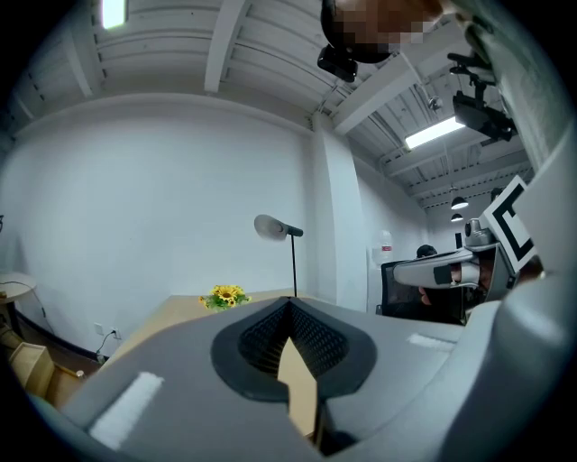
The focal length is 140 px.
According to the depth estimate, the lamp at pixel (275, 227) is 1.7 ft from the camera.
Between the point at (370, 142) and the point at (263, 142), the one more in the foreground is the point at (263, 142).
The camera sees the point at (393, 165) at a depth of 9.1 ft.
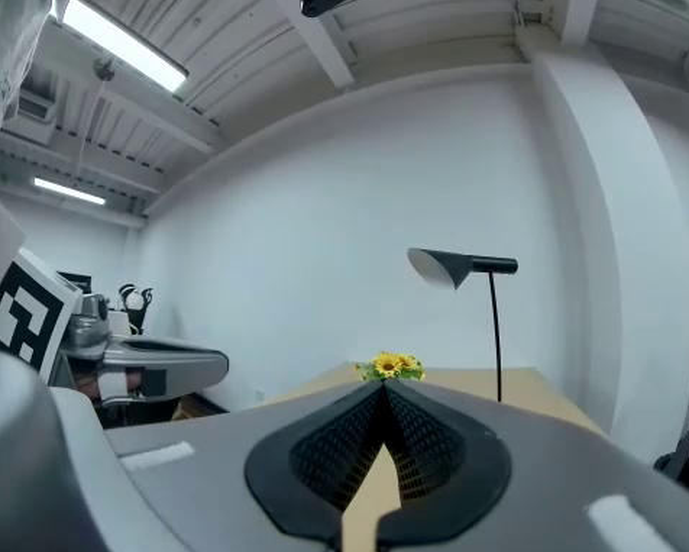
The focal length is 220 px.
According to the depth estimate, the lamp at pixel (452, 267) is 1.5 ft from the camera.
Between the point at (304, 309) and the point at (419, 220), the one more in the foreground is the point at (419, 220).
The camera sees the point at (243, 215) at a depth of 6.1 ft.
